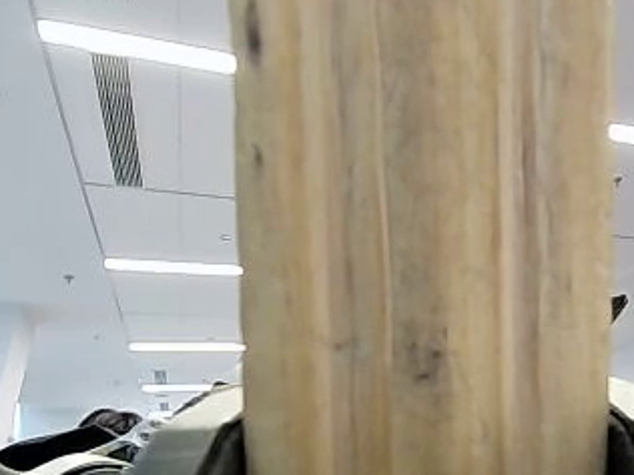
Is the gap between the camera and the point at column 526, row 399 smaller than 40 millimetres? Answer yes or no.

No

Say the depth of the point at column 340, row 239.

Around 73 millimetres

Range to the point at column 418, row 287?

Around 70 millimetres

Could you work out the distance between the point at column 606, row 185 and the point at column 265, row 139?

Around 42 millimetres

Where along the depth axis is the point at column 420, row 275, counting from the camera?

Around 71 millimetres

